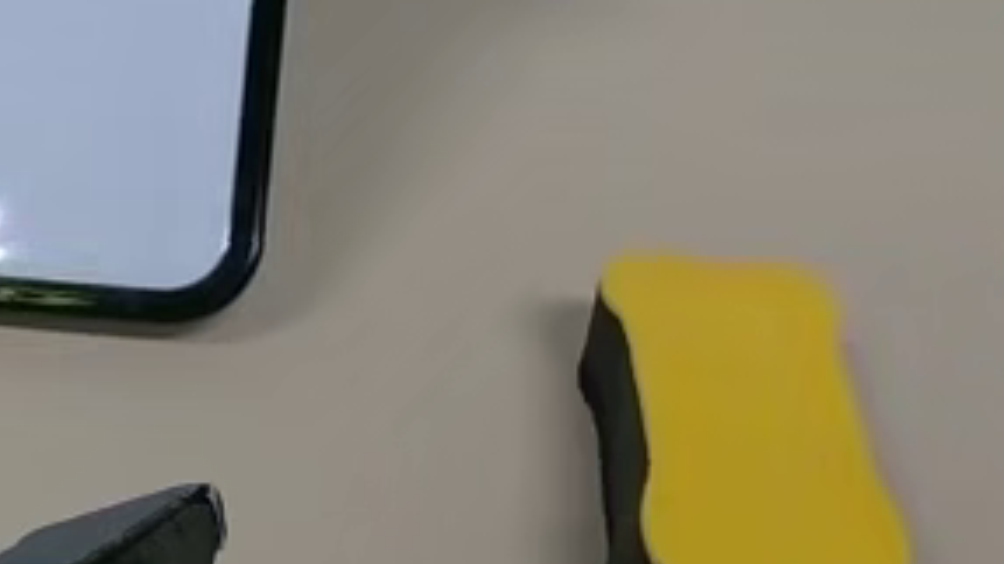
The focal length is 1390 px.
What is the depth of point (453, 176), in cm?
25.0
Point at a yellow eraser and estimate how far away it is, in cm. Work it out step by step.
Position in the image: (760, 551)
Endpoints: (601, 480), (869, 455)
Size in the image = sqrt((869 - 601)^2 + (480 - 455)^2) = 269 px
Real size ≈ 3.7 cm
Depth = focal length * real size / size in the image = 1390 * 3.7 / 269 = 19.1 cm
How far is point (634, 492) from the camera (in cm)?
18.2
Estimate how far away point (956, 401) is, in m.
0.227
